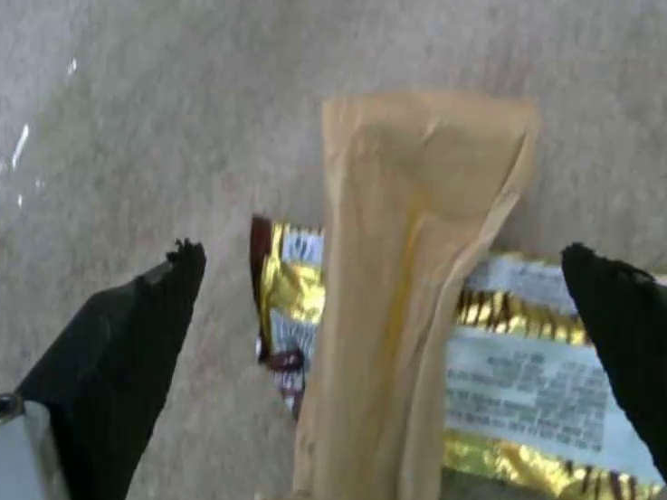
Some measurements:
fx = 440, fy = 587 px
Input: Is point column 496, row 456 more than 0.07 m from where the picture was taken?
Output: Yes.
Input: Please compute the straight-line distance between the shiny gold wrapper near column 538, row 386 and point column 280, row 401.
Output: 0.110 m.
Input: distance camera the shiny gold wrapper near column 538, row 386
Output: 0.160 m.
